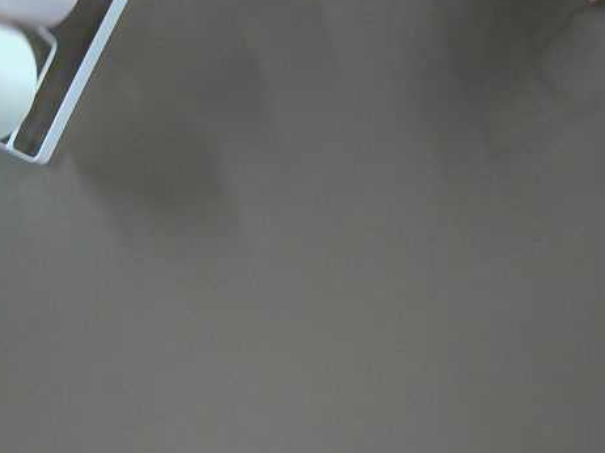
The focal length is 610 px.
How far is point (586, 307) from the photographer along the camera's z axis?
0.404m

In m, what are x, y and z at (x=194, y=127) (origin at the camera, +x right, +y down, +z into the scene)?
(-0.079, -0.072, 0.448)

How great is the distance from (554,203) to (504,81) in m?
0.091

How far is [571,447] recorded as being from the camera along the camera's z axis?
0.391m

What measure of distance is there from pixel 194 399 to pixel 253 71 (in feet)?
0.787

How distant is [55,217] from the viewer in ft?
1.467

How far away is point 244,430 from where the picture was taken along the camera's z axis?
411mm

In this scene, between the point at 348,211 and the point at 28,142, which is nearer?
the point at 348,211

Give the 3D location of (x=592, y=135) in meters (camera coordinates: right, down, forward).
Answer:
(0.195, -0.061, 0.421)

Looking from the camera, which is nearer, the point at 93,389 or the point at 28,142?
the point at 93,389

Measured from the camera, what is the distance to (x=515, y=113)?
42.8 centimetres

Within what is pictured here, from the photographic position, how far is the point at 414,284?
416mm

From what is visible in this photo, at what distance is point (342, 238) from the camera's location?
42.5 cm

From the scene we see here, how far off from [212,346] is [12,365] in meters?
0.150

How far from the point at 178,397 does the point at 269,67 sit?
0.245m

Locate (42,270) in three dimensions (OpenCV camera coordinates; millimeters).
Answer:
(-192, 32, 442)

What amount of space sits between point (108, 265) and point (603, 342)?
13.48 inches

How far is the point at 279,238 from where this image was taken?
0.429 m

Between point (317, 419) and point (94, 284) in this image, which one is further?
point (94, 284)

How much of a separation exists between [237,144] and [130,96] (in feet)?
0.299

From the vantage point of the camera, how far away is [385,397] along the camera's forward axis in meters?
0.406
